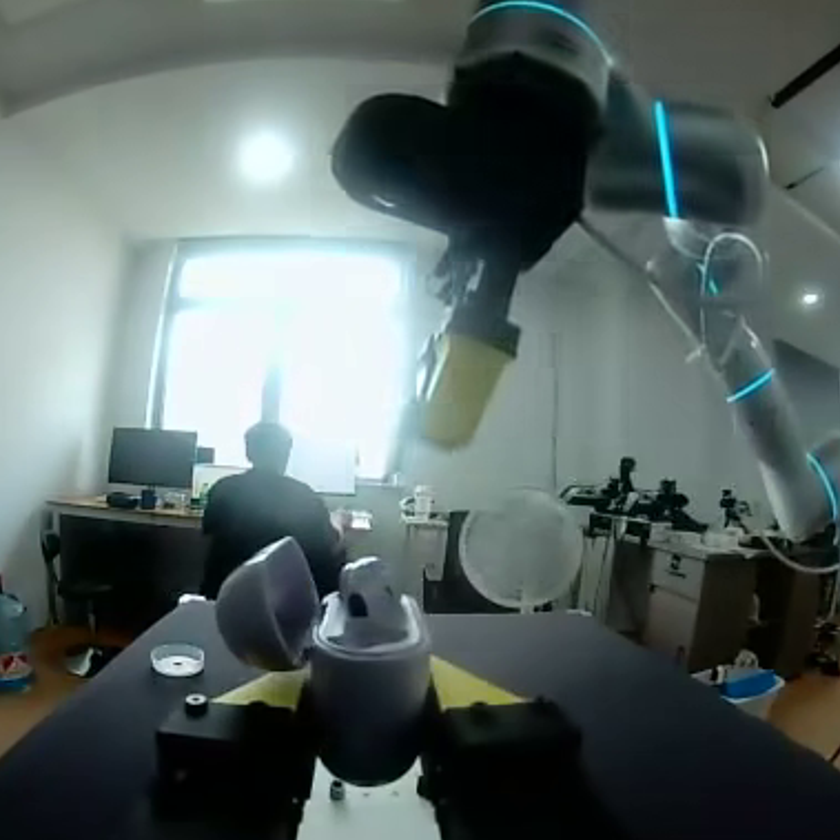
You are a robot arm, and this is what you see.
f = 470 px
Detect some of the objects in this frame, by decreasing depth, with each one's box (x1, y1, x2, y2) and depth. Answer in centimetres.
- computer monitor: [106, 428, 197, 490], 251.9 cm
- gray desk: [47, 494, 202, 530], 206.8 cm
- black office chair: [40, 530, 117, 678], 181.7 cm
- white round fan: [459, 490, 583, 612], 124.0 cm

